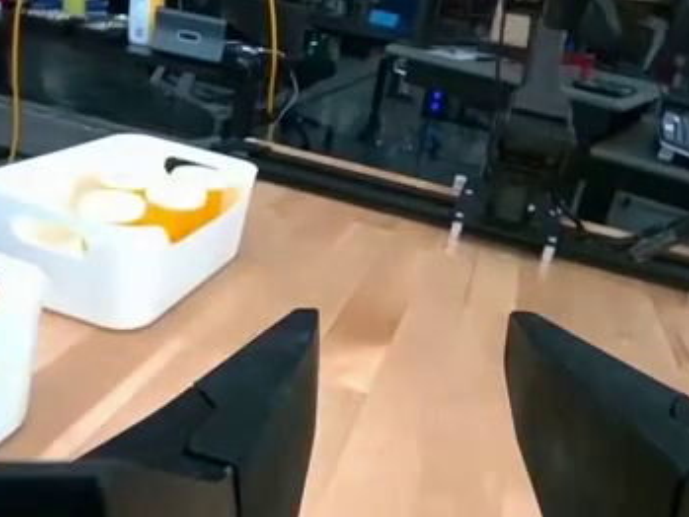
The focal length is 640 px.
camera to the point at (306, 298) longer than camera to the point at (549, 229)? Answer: no
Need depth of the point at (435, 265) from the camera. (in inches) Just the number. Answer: 25
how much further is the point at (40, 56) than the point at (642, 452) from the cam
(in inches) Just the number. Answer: 129
